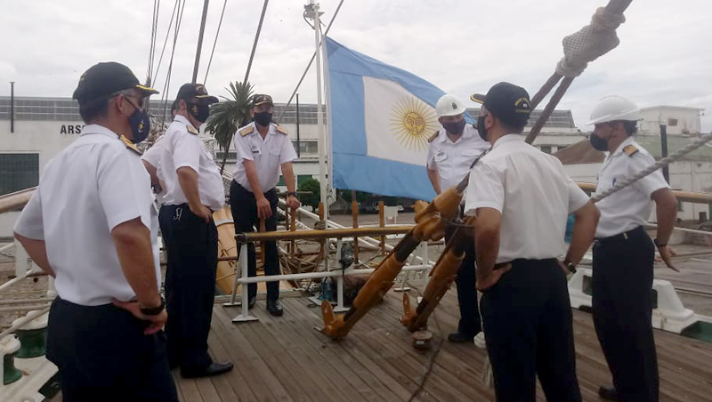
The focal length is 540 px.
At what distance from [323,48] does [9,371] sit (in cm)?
379

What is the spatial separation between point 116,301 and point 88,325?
10 centimetres

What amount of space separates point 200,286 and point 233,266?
5347 millimetres

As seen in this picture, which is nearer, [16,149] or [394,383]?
[394,383]

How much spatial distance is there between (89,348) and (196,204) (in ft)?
4.87

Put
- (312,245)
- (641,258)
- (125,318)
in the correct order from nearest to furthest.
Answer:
(125,318) → (641,258) → (312,245)

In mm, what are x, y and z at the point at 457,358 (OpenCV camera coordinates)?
(648, 1013, 3476)

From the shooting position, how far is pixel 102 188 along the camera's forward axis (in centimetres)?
164

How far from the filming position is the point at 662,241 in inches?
109

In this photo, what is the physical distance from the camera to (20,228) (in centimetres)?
193

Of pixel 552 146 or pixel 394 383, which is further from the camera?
pixel 552 146

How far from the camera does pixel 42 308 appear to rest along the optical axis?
3.09 metres

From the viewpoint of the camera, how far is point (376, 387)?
9.96ft

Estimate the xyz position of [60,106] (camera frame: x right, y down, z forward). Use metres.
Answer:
(-22.18, -7.10, 40.62)

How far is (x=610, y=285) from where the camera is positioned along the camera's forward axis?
2.67 meters

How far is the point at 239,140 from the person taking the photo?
14.5ft

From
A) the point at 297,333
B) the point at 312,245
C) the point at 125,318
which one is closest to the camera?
the point at 125,318

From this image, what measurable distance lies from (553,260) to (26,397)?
2.59 metres

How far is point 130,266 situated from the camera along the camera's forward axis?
164 centimetres

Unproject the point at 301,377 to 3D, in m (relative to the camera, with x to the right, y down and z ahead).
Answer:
(-0.32, 1.04, 3.20)

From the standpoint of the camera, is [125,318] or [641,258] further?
[641,258]

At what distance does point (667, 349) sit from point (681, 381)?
59 centimetres

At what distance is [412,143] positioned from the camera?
5653 millimetres
